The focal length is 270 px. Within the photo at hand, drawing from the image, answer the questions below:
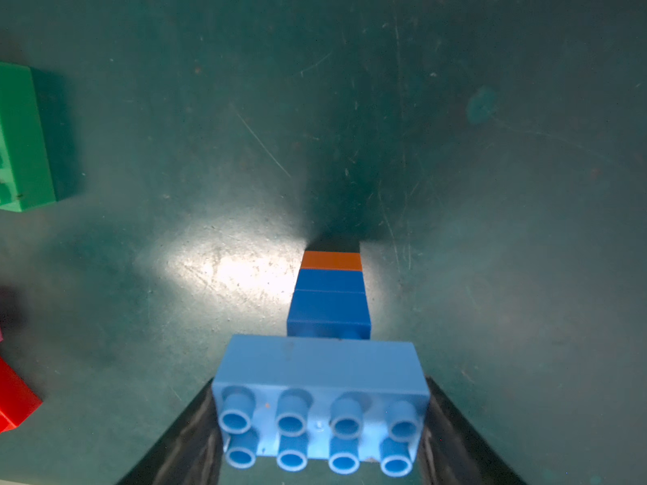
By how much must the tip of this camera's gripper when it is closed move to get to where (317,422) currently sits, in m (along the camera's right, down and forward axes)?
(0.002, 0.000, -0.016)

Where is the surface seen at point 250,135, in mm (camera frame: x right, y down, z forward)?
(-37, -51, 137)

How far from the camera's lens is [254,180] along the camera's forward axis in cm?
14.5

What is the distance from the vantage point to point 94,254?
6.44 inches

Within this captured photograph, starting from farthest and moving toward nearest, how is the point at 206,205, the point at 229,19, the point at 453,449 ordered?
the point at 206,205 > the point at 229,19 > the point at 453,449

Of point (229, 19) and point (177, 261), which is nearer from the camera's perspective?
point (229, 19)

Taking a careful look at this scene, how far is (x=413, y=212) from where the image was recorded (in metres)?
0.15

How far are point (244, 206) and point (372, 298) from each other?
0.09 meters

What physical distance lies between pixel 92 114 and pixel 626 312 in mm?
312

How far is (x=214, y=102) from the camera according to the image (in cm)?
13.2

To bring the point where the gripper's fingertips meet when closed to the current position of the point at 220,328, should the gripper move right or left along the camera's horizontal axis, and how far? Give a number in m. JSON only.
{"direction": "left", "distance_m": 0.065}

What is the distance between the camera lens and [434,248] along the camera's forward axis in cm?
15.4

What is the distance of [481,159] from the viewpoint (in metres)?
0.14

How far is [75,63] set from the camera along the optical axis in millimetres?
128

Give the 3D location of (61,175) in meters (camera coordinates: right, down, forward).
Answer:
(-0.149, -0.035, 0.147)

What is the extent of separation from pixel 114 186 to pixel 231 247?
0.07 metres

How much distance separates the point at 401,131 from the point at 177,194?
12.4 cm

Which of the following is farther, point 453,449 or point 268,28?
point 268,28

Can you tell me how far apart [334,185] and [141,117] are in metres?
0.11

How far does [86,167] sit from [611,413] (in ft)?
1.17

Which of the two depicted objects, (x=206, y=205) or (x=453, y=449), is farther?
(x=206, y=205)

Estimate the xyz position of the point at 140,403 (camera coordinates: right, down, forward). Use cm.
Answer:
(-14.2, 11.6, 20.6)

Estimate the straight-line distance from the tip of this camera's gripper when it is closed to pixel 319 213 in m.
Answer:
0.08

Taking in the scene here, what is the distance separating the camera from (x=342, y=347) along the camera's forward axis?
0.09m

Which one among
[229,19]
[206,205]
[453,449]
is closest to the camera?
[453,449]

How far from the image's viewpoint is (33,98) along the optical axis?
131 millimetres

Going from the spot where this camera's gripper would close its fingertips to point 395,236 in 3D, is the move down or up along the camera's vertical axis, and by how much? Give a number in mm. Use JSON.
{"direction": "up", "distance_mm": 52}
